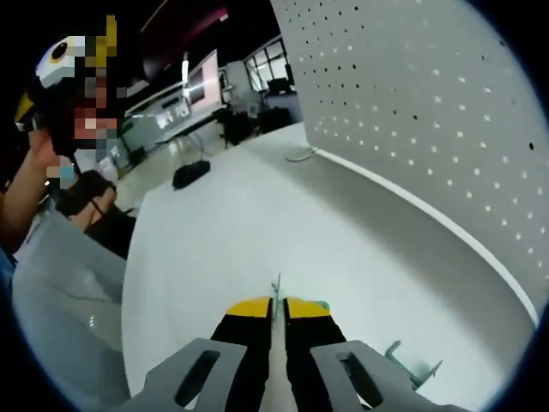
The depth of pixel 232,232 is 213 mm.
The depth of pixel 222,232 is 217 mm.
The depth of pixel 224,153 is 461 mm.
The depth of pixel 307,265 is 156 mm.
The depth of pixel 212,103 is 581 mm.
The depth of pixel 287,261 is 164 mm.
